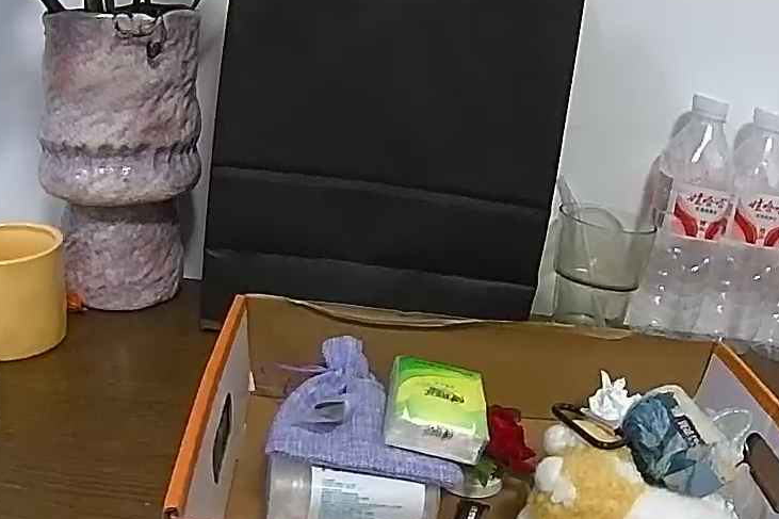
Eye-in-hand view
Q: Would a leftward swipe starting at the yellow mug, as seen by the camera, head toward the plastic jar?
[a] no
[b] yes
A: a
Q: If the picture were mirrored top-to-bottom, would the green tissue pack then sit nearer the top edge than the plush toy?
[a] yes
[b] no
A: b
